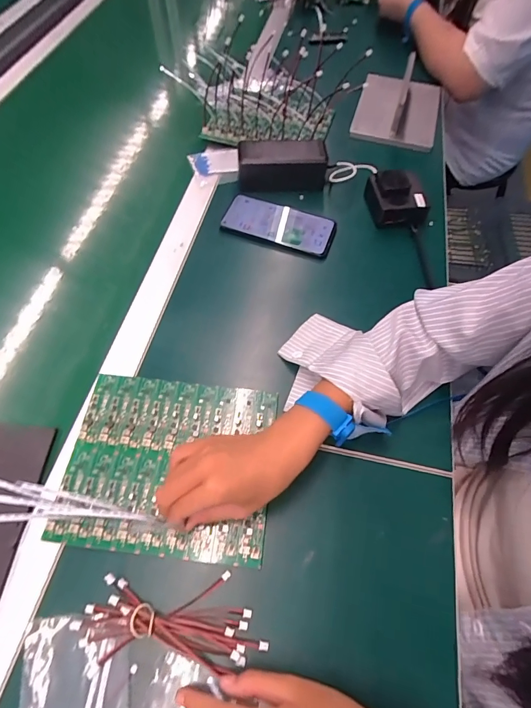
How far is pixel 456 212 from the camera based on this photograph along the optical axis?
937 millimetres

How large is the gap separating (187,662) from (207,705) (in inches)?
1.51

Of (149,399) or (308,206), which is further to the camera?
(308,206)

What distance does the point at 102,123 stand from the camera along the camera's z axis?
5.391 ft

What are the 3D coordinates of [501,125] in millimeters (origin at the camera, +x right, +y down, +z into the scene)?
(505, -489, 814)

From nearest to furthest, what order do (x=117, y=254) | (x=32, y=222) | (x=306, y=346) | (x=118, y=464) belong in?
(x=118, y=464)
(x=306, y=346)
(x=117, y=254)
(x=32, y=222)

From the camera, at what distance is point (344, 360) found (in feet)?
1.250

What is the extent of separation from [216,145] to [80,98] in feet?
4.250

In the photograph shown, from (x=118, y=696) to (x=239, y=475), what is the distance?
0.620ft

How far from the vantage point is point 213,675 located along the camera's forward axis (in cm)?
29.9

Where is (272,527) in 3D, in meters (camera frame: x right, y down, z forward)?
(0.006, 0.161, 0.352)

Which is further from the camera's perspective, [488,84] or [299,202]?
[488,84]

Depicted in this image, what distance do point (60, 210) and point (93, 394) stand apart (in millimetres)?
2143

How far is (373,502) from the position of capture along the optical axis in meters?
0.370

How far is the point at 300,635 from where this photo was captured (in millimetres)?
314

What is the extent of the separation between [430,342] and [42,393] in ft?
1.337

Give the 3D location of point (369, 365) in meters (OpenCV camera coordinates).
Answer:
(0.099, 0.011, 0.363)

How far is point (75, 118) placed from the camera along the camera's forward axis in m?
1.609

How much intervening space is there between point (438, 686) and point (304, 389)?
265mm

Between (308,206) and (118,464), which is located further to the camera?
(308,206)

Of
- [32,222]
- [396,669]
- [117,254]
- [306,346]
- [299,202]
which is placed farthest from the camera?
[32,222]

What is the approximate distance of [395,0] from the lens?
767mm

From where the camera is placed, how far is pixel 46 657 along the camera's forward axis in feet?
0.992
